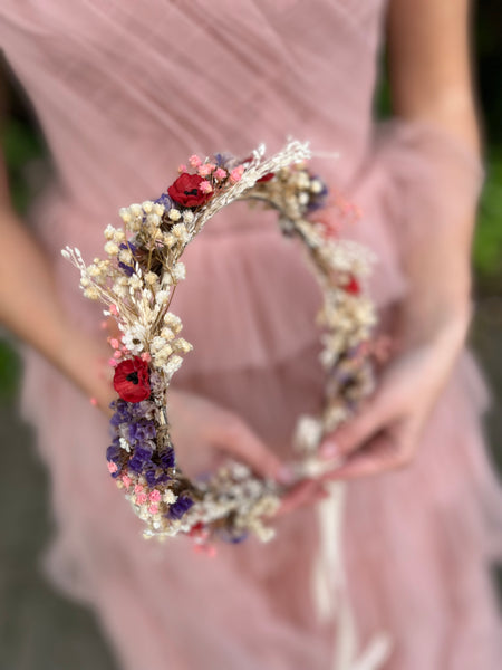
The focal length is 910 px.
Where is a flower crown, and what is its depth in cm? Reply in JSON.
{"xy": [163, 342], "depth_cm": 45.1}
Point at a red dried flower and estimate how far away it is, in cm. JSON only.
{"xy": [132, 380], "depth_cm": 45.4}
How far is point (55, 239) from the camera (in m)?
0.673
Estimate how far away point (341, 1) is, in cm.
56.9
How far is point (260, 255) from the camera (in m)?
0.655
